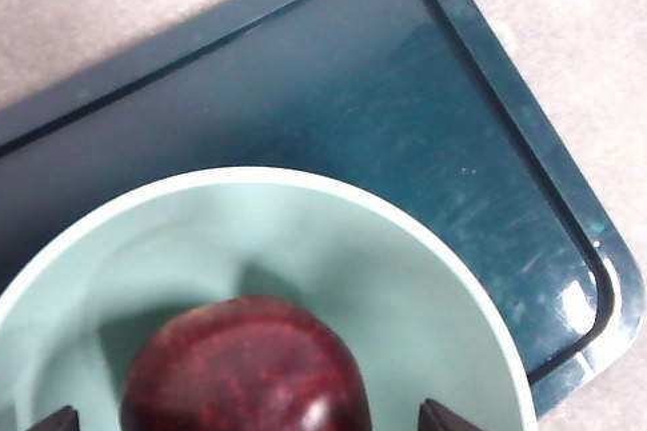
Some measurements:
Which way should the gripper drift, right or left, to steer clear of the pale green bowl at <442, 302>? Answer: Left
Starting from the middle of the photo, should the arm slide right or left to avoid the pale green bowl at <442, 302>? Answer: Left
